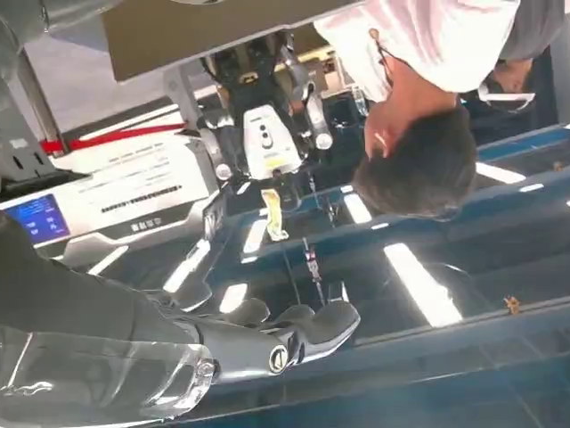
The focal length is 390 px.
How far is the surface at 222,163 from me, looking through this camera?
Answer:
Around 2.14 meters.
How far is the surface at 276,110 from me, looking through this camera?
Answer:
Around 1.99 meters.
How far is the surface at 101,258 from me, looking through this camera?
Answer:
Around 7.35 meters.
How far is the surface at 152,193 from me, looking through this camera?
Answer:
Around 7.34 meters.
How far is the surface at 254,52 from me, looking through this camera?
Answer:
Around 2.01 meters.
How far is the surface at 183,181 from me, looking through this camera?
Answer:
Around 7.31 meters.
